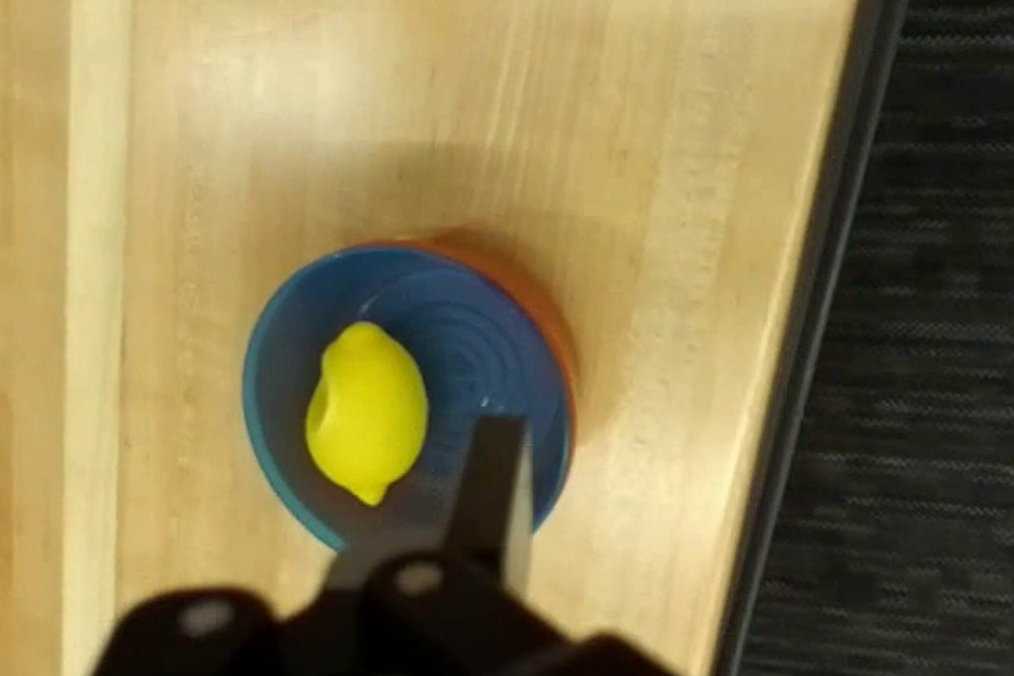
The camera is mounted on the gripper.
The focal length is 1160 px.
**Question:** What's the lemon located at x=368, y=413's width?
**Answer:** 42 millimetres.

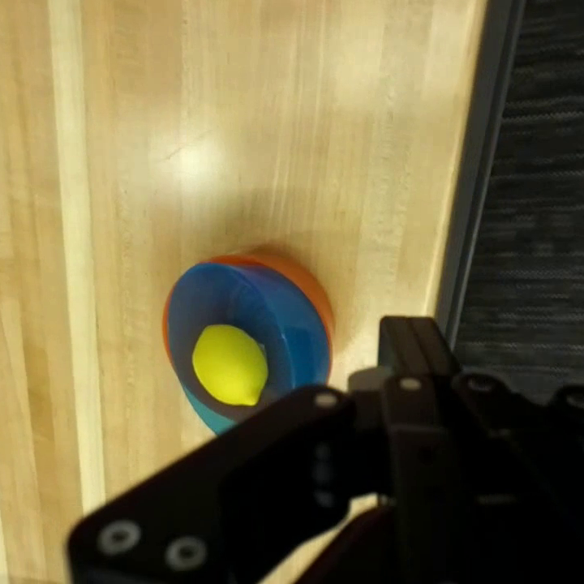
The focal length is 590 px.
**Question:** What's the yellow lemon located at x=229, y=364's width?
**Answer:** 53 millimetres.

